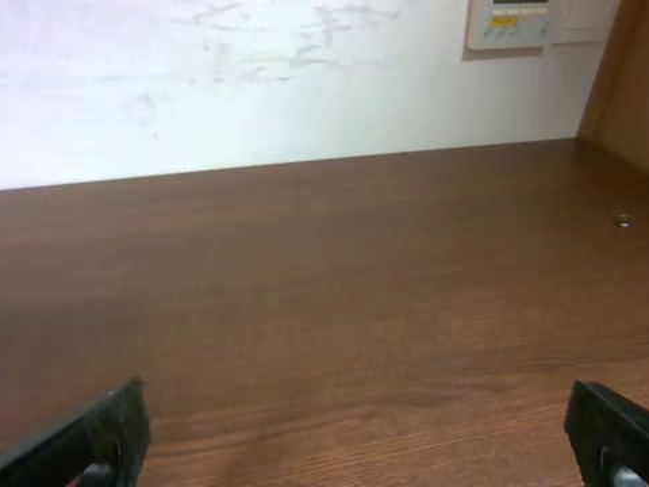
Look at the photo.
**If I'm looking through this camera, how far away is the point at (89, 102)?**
Approximately 54.7 centimetres.

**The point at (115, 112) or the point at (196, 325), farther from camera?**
The point at (115, 112).

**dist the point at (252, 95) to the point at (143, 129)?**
Approximately 14.3 centimetres.

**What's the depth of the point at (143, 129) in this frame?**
Approximately 57.5 centimetres.

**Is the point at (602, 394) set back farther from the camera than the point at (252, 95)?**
No.

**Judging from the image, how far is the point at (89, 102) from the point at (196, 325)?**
Approximately 34.8 centimetres.

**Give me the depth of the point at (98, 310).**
Approximately 38.5 centimetres.

